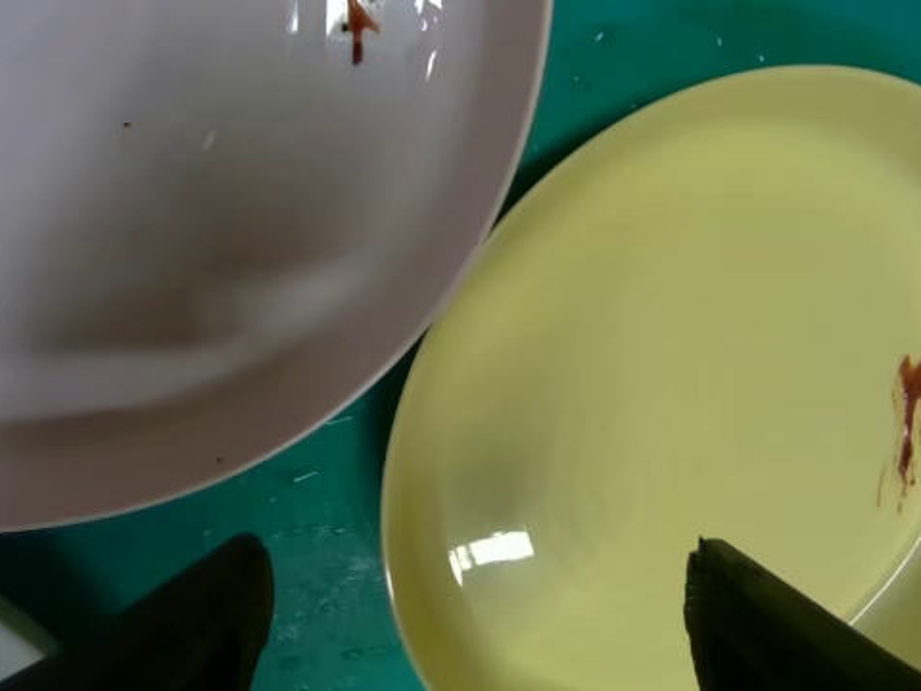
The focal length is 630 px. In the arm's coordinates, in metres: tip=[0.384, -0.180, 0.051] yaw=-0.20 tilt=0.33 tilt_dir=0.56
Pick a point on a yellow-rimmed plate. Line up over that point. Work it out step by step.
Yellow-rimmed plate: at (707, 346)
Going straight down, the gripper lands at: (427, 448)
Error right in the picture ≈ 0.072 m
Error up in the picture ≈ 0.020 m
Picture right, in the arm's axes = (cos(yaw), sin(yaw)) = (cos(-0.20), sin(-0.20)) = (0.980, -0.199)
Picture up, in the arm's axes = (-sin(yaw), cos(yaw)) = (0.199, 0.980)
Move = error right · picture right + error up · picture up = 0.072 · (0.980, -0.199) + 0.020 · (0.199, 0.980) = (0.075, 0.005) m
Goal = tip + move = (0.384, -0.180) + (0.075, 0.005) = (0.459, -0.175) m
Length of the move = √(0.075² + 0.005²) = 0.075 m
Lined up to begin with (within 0.02 m)? 0.075 ≥ 0.02, so no
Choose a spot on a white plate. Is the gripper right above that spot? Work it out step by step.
White plate: at (152, 229)
Going straight down, the gripper lands at: (427, 448)
Error right in the picture ≈ -0.052 m
Error up in the picture ≈ 0.049 m
Picture right, in the arm's axes = (cos(yaw), sin(yaw)) = (cos(-0.20), sin(-0.20)) = (0.980, -0.199)
Picture up, in the arm's axes = (-sin(yaw), cos(yaw)) = (0.199, 0.980)
Move = error right · picture right + error up · picture up = -0.052 · (0.980, -0.199) + 0.049 · (0.199, 0.980) = (-0.041, 0.058) m
Goal = tip + move = (0.384, -0.180) + (-0.041, 0.058) = (0.343, -0.122) m
Length of the move = √((-0.041)² + 0.058²) = 0.071 m
Lined up (within 0.02 m)? 0.071 ≥ 0.02, so no
